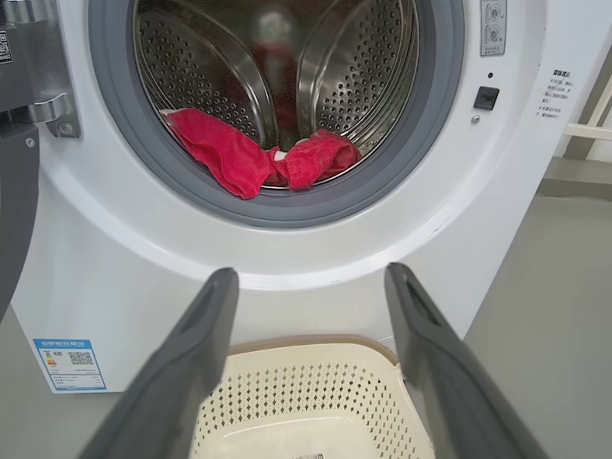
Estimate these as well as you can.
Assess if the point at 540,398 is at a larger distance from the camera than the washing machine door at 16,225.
Yes.
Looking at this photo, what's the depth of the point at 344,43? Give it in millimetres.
600 mm.
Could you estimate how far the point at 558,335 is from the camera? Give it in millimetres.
691 mm.
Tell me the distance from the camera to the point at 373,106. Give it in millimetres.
665 mm.
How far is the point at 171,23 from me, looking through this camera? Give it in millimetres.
527 mm.
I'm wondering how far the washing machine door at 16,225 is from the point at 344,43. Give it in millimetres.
513 mm.
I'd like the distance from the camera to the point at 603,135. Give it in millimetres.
1230 mm.
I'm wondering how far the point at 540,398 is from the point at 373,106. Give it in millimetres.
544 mm.
